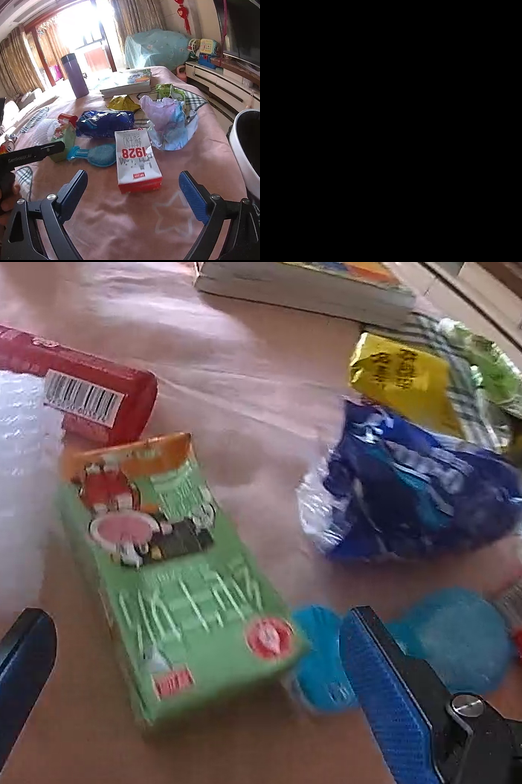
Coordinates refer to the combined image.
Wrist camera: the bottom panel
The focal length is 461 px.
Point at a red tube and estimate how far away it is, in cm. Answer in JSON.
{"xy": [66, 380], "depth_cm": 16.8}
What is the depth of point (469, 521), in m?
0.151
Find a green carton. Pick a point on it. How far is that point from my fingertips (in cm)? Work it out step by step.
Where the fingertips would meet: pixel (191, 613), depth ≈ 13.1 cm
Green carton: pixel (174, 569), depth ≈ 12.4 cm
Forward = object depth - fingertip depth = 12.4 - 13.1 = -0.7 cm
Right of the fingertips ≈ -0.5 cm
Down from the fingertips ≈ -1.4 cm
Total distance = sqrt(forward^2 + right^2 + down^2) = sqrt((-0.7)^2 + (-0.5)^2 + (-1.4)^2) = 1.6 cm
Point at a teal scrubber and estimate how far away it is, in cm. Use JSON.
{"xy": [452, 638], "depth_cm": 14.0}
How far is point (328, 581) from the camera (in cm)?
16.3
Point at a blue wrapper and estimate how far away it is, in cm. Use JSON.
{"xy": [408, 489], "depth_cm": 13.5}
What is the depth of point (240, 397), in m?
0.214
